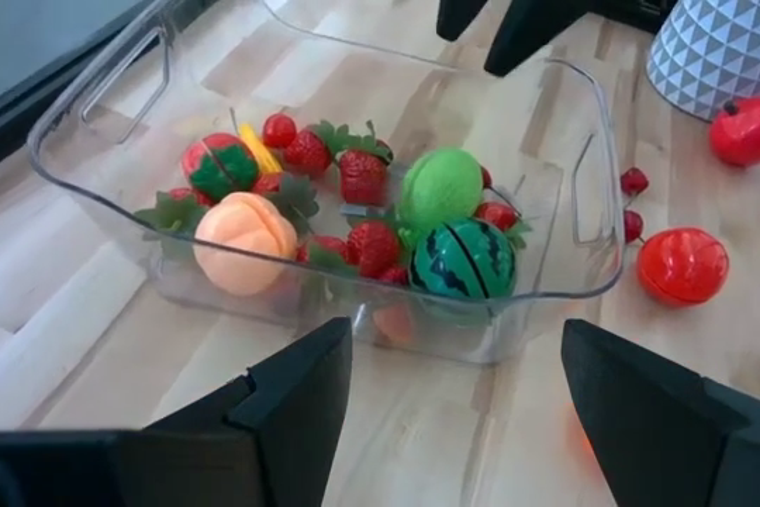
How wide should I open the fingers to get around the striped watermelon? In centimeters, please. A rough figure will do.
6
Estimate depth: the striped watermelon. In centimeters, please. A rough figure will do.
24
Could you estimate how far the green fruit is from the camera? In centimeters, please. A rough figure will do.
28
